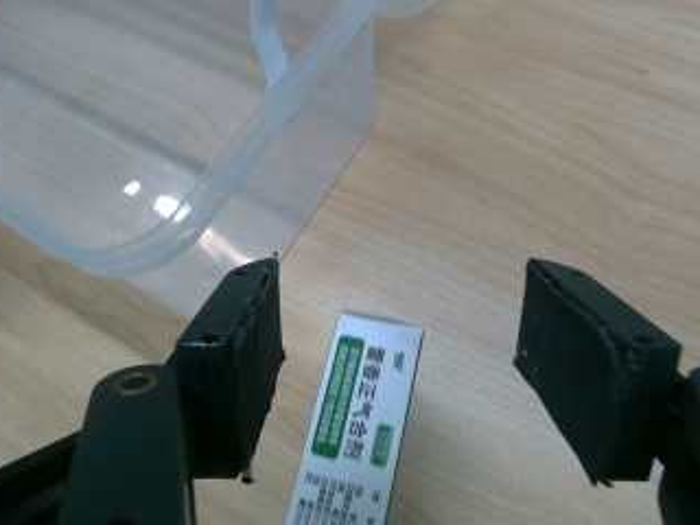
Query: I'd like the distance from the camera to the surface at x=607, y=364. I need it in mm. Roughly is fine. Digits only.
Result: 71
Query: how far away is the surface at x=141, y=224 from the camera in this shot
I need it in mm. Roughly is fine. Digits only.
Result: 277
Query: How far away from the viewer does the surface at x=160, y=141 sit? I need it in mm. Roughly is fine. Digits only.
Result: 299
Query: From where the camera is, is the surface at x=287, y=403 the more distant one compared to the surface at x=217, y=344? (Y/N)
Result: Y
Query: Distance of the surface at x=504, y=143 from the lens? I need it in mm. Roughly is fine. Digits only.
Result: 280
